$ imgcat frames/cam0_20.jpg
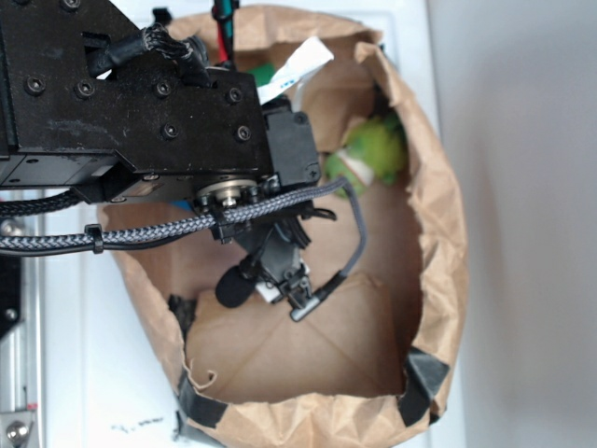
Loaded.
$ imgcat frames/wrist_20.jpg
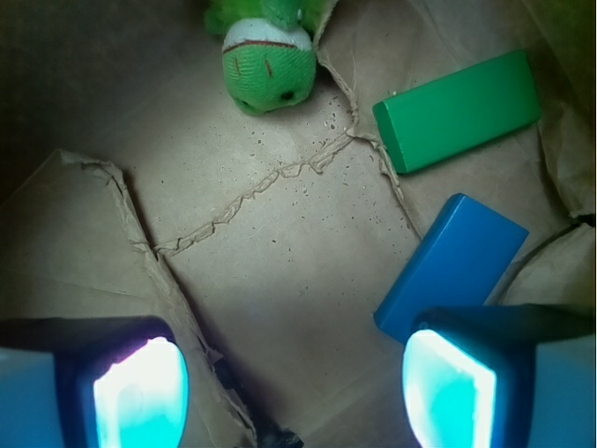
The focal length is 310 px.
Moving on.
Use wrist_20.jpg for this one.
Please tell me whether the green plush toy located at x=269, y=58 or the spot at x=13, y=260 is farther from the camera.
spot at x=13, y=260
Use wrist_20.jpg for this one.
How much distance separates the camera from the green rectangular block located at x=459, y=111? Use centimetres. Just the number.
12.8
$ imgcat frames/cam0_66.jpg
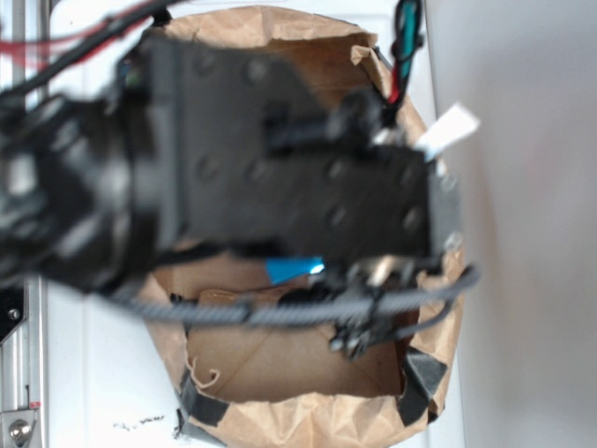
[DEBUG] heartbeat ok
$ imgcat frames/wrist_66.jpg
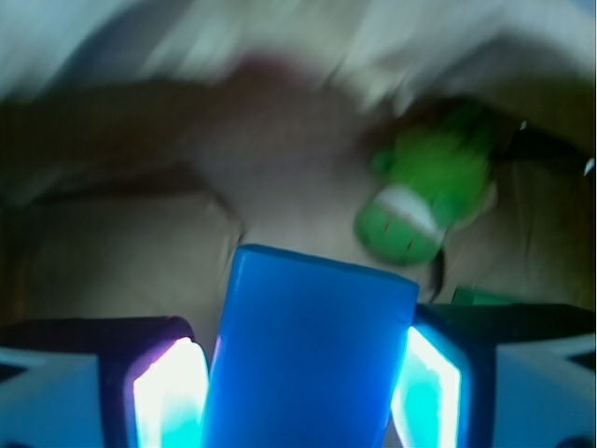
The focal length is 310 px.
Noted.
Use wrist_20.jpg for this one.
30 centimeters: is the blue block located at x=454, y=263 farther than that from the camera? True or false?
False.
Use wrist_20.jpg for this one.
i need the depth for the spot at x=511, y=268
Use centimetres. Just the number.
13.9
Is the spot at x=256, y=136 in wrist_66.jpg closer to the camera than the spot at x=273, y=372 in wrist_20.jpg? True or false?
False.
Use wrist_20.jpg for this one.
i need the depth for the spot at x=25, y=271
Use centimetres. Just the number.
14.8
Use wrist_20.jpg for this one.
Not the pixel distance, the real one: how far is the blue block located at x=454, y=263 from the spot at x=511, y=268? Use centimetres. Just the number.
3.6
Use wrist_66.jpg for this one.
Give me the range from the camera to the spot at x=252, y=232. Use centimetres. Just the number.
16.9
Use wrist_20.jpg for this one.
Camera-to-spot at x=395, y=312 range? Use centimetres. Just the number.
13.2
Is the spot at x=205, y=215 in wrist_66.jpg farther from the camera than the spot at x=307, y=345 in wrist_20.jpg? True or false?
True.
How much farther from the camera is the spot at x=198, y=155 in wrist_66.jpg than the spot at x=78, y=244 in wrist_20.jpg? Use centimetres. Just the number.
2.3
